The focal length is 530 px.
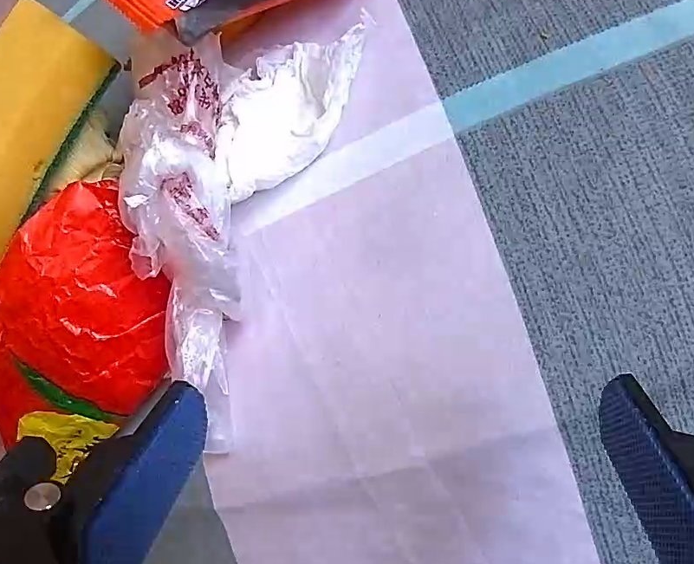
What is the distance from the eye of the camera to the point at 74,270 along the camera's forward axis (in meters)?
0.176

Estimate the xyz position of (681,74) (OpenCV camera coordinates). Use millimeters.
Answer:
(108, -67, 139)

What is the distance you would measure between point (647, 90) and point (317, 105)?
0.393 feet

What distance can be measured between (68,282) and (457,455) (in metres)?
0.147

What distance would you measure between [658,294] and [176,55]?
177 millimetres

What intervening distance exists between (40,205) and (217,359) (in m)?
0.096

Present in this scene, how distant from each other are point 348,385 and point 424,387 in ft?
0.087

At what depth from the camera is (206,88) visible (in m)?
0.179

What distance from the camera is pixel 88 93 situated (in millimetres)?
181

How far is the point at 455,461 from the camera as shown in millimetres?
159

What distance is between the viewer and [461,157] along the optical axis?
17.0 centimetres

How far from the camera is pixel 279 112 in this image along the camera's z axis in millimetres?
189

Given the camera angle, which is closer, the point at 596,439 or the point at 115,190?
the point at 596,439

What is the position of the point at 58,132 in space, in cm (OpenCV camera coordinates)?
(-11.2, -5.4, 17.8)

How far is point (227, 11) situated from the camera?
6.07 inches

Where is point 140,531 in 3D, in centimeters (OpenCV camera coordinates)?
(-3.8, 4.5, 8.4)

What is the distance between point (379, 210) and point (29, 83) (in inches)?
5.50

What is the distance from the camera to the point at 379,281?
0.582 feet

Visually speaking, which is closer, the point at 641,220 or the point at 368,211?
the point at 641,220

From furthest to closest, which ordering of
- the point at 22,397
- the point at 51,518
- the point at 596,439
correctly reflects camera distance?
the point at 22,397, the point at 596,439, the point at 51,518

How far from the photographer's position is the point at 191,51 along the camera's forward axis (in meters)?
0.170

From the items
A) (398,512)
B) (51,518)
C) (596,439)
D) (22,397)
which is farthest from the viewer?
(22,397)

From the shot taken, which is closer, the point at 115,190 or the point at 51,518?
the point at 51,518
